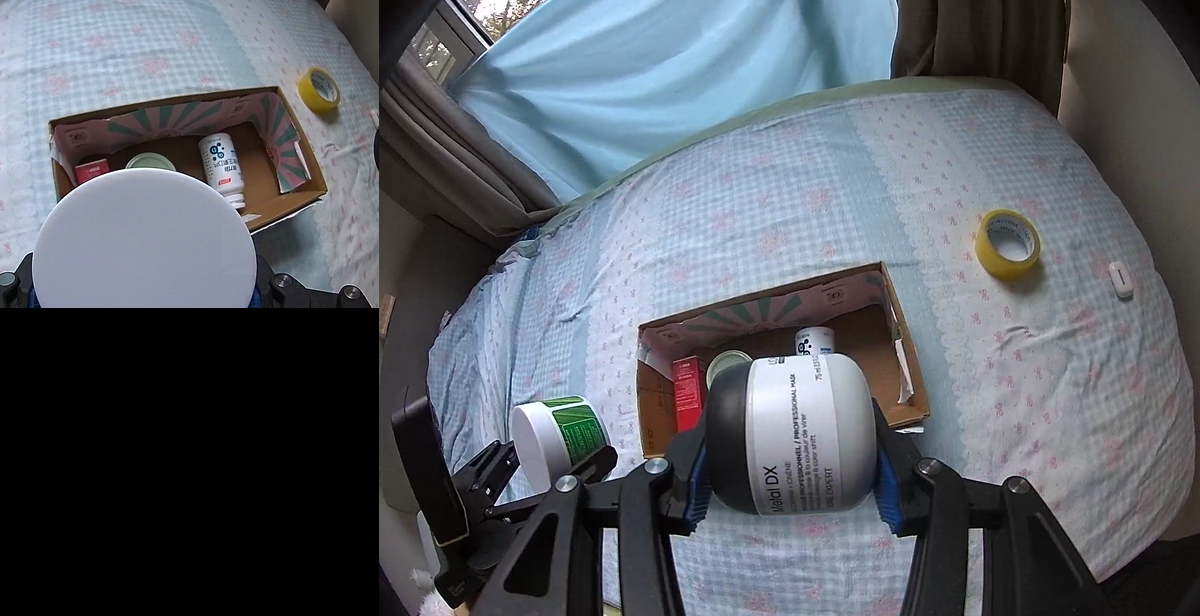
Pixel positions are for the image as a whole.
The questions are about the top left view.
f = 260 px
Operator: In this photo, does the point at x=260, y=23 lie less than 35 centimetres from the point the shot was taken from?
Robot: no
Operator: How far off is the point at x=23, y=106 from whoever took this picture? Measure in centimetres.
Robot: 34.1 centimetres
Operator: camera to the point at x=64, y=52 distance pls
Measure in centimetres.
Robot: 39.7 centimetres
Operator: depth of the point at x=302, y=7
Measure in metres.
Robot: 0.661 metres
